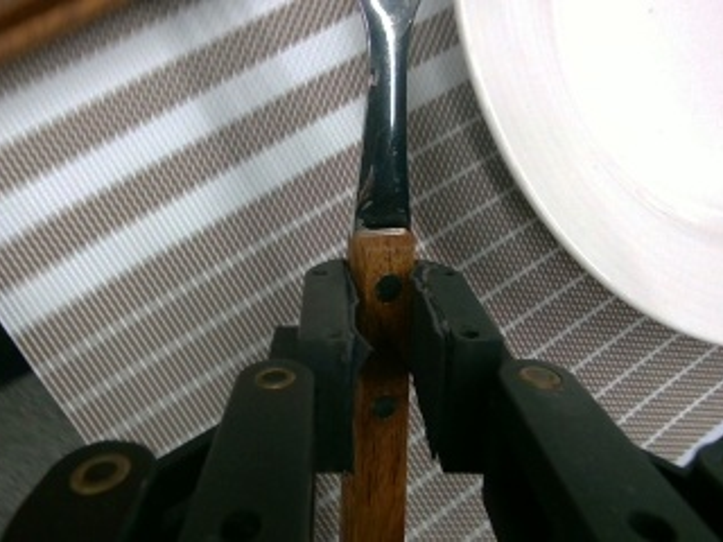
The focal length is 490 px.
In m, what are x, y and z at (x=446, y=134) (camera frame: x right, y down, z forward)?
(0.026, -0.043, 0.154)

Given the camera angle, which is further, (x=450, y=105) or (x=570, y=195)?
(x=450, y=105)

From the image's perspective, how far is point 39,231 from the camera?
5.02 inches

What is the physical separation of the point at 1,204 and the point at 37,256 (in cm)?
1.6

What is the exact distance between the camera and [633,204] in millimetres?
142

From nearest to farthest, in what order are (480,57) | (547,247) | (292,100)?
1. (480,57)
2. (292,100)
3. (547,247)

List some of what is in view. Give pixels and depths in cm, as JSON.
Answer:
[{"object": "white plate", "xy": [651, 145], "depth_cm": 16.4}, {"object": "fork", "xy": [382, 145], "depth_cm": 8.7}]

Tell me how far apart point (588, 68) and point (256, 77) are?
0.103 metres

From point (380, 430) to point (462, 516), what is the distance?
0.088 m

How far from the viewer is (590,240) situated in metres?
0.129

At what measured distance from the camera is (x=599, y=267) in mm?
128

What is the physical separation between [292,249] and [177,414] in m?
0.058

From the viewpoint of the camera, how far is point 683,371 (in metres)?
0.178

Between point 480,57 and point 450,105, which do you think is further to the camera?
point 450,105

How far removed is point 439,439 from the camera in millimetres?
74

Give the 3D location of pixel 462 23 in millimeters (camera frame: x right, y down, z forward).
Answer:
(24, -59, 118)

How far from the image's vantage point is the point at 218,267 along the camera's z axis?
0.139 meters

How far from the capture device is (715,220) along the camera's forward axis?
6.20 inches
